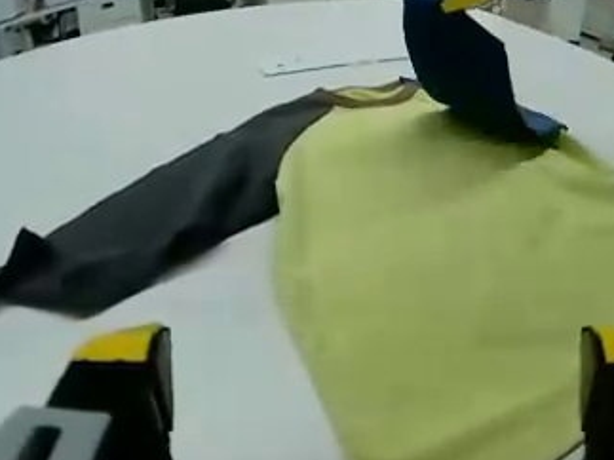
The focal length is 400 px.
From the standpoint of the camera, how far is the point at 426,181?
1.060ft

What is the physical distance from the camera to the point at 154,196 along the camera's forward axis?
323 millimetres

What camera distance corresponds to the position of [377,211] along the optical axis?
29.7 centimetres

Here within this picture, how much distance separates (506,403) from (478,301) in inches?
2.84

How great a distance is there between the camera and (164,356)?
4.29 inches

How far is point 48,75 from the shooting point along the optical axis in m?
0.66

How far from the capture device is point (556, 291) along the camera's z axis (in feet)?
0.73

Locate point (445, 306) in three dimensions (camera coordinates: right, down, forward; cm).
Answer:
(8.1, 4.8, 22.8)

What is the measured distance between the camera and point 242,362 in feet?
0.69

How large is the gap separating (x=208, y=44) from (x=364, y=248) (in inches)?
24.04

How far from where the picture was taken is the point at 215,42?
71.1 centimetres

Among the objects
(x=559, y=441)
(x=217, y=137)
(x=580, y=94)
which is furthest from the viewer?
(x=580, y=94)

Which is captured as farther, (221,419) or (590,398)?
(221,419)

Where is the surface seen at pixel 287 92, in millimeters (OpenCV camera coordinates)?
(-27, -176, 495)

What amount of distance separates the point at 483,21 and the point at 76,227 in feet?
3.31

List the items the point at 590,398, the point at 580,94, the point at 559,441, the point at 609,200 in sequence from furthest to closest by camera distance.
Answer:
the point at 580,94, the point at 609,200, the point at 559,441, the point at 590,398

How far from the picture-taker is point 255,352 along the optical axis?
0.708 ft

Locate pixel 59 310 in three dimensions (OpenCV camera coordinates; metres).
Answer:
(-0.171, 0.062, 0.234)

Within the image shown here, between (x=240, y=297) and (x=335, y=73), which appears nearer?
(x=240, y=297)

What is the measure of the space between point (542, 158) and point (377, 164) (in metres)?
0.17

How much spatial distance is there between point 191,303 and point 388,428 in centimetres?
13.8

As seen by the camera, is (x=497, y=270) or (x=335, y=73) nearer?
(x=497, y=270)

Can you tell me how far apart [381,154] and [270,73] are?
0.902ft
